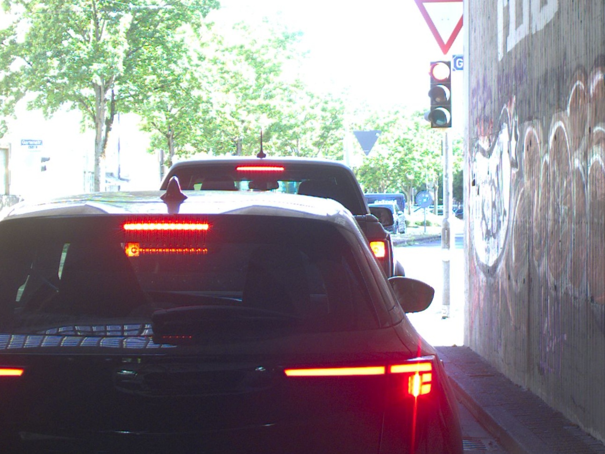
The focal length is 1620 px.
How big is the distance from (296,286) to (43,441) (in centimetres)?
88

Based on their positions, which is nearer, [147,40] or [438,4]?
[438,4]

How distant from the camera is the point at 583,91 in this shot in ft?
33.6

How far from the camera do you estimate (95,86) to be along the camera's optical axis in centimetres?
6363

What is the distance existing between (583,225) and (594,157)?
530 millimetres

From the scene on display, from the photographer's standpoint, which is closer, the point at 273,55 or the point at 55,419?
the point at 55,419

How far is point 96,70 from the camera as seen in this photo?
53.8 metres

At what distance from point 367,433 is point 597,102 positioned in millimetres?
5916

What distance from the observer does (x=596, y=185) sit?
389 inches

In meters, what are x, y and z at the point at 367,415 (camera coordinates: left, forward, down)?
(-0.17, 4.36, 0.50)

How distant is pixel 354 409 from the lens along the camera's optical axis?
4.36 m

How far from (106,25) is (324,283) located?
5419 cm

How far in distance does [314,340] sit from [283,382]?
0.60 ft

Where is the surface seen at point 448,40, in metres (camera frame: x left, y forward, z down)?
(-1.74, 19.29, -2.21)

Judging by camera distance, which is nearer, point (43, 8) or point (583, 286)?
point (583, 286)

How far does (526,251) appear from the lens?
12.7 m

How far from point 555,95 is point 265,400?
7.41 m

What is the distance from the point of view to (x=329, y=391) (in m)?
4.38

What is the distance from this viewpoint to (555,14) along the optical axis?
11.4m

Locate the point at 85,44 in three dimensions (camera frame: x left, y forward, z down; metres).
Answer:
(7.36, 54.93, -6.14)

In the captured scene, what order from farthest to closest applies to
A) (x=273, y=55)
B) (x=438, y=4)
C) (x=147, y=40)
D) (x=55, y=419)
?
(x=273, y=55) > (x=147, y=40) > (x=438, y=4) > (x=55, y=419)

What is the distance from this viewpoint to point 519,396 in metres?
11.9

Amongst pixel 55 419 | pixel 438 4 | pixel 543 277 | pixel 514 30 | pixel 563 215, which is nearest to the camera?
pixel 55 419
